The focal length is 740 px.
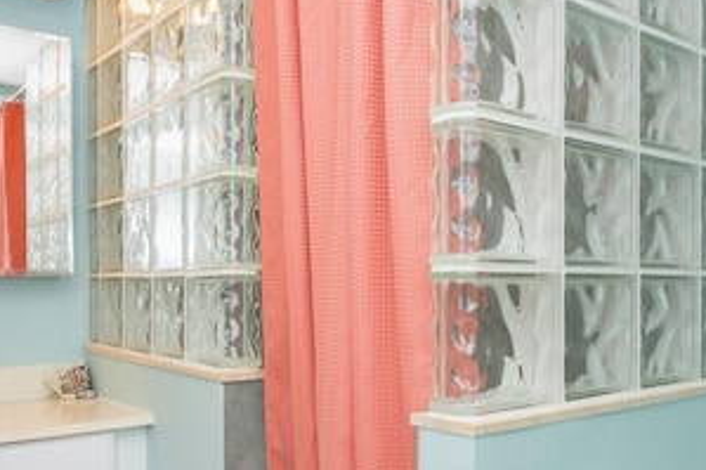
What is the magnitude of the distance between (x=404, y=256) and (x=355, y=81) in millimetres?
330

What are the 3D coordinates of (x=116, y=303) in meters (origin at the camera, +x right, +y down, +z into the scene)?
(-0.68, 0.21, 2.23)

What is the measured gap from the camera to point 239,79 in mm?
1709

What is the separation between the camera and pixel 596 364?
3.99 ft

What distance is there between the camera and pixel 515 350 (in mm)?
1116

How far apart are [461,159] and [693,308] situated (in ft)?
2.14

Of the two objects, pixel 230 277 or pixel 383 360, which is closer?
pixel 383 360

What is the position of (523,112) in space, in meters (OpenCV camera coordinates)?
(0.26, -0.18, 1.13)

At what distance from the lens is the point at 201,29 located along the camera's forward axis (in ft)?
5.93

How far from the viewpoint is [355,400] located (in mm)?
1303

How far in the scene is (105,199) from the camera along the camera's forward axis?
2296 millimetres

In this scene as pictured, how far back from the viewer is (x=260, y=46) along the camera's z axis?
165 centimetres

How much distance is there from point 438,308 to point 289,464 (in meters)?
0.67

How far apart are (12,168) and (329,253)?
1.33m

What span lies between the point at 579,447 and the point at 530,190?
41 centimetres

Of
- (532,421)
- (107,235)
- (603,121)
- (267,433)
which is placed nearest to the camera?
(532,421)

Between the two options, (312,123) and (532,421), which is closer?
(532,421)

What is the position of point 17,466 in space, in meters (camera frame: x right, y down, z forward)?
(-0.76, 0.53, 1.71)

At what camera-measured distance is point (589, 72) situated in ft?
4.09

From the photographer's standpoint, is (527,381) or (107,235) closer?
(527,381)

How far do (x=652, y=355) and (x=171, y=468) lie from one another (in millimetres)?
1129

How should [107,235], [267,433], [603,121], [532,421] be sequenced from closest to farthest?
[532,421] < [603,121] < [267,433] < [107,235]

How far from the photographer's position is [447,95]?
1.08 meters
